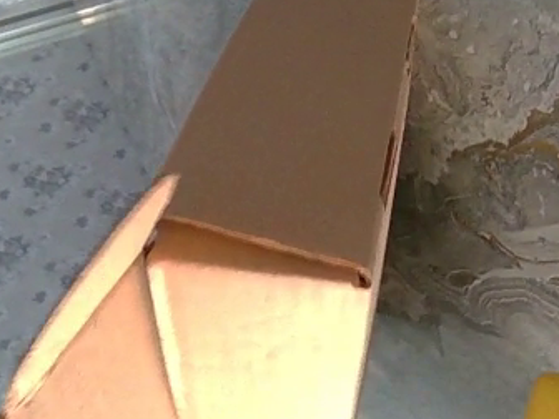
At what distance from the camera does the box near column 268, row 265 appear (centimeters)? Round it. 11 cm
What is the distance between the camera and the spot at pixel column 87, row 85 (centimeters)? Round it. 72 cm
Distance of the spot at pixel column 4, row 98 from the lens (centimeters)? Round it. 69 cm
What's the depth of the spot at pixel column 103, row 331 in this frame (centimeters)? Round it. 11 cm
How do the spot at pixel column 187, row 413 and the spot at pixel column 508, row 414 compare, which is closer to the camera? the spot at pixel column 187, row 413
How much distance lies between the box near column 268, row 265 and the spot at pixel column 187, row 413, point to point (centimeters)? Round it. 6 cm
